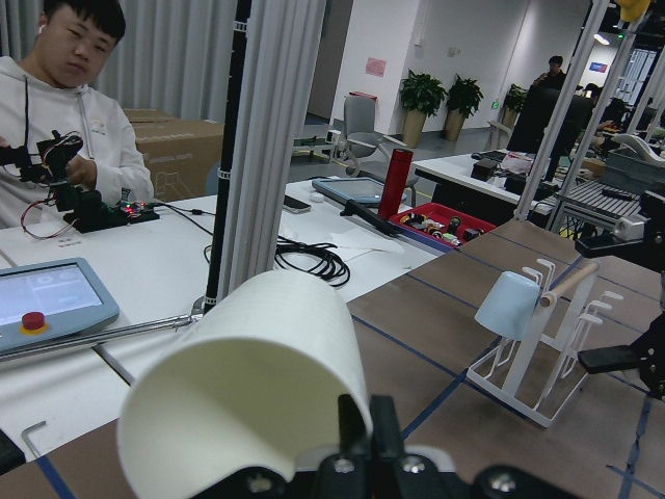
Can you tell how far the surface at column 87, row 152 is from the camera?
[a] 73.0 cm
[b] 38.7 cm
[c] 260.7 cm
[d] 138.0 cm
d
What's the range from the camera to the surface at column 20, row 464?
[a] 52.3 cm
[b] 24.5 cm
a
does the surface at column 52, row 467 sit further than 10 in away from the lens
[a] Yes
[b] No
a
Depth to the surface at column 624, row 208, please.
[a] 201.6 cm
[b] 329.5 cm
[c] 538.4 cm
a
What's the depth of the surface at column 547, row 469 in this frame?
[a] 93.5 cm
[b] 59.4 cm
b
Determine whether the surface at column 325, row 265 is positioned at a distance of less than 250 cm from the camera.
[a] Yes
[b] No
a
